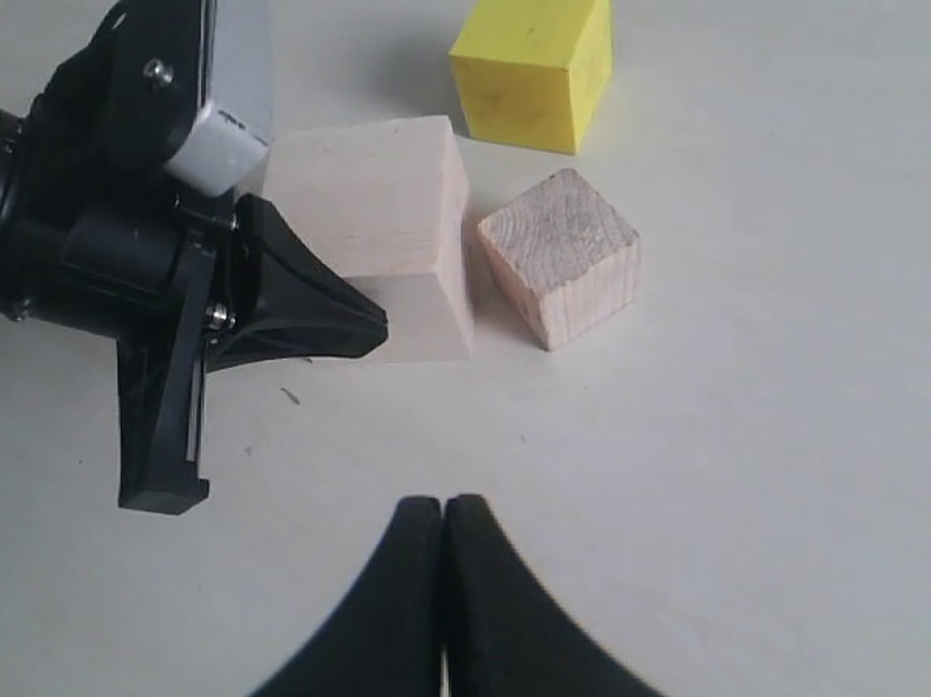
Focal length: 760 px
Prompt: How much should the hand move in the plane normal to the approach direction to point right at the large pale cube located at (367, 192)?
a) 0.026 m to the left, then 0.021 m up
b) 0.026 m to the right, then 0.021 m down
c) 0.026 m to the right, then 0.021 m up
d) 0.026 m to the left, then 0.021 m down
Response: a) 0.026 m to the left, then 0.021 m up

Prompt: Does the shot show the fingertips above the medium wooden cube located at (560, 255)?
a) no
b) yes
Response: a) no

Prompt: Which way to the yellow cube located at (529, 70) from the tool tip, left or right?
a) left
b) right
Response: b) right

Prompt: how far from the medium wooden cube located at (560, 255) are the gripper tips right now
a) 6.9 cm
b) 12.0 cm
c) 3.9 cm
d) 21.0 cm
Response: d) 21.0 cm

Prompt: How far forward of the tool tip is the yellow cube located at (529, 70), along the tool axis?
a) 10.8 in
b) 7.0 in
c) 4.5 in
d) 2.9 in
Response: a) 10.8 in

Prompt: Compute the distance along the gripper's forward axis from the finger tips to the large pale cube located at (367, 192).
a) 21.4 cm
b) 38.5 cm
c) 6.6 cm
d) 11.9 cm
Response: a) 21.4 cm

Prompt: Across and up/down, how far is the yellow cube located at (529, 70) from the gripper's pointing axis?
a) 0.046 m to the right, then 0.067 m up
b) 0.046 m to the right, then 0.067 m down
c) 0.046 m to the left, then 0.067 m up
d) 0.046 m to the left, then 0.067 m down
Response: a) 0.046 m to the right, then 0.067 m up

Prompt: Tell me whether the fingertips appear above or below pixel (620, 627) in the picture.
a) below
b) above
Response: b) above

